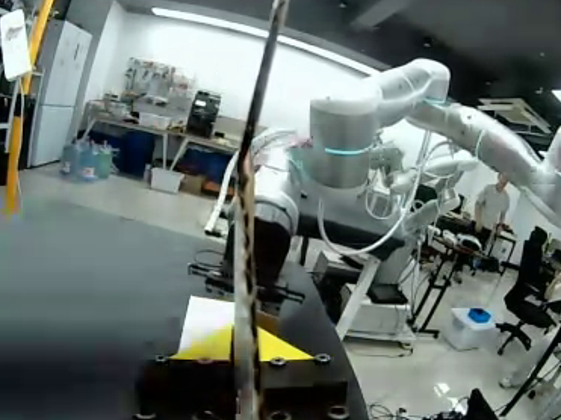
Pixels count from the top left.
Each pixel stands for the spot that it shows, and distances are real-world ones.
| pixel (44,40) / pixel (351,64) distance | 14.7 feet |
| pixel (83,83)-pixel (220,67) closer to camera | Pixel (83,83) |
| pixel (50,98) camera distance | 10.0 feet |
